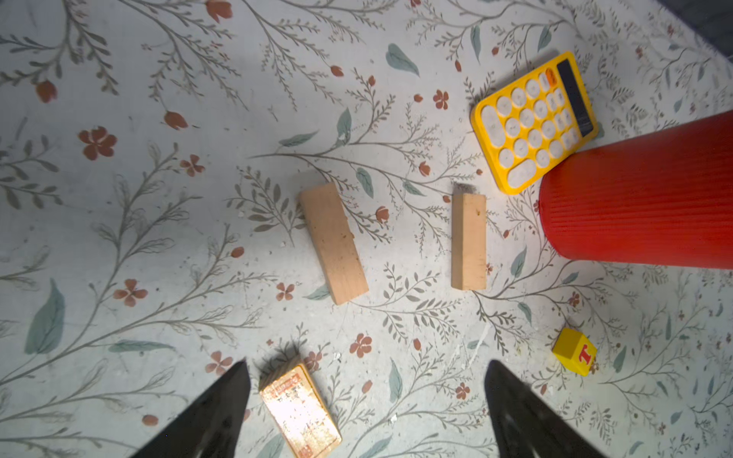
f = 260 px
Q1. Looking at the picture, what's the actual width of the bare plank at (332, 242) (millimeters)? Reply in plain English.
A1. Looks like 28 mm.

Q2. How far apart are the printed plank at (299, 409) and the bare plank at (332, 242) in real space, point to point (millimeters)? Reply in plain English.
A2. Best guess: 101 mm.

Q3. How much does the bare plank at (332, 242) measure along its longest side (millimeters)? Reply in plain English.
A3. My estimate is 75 mm.

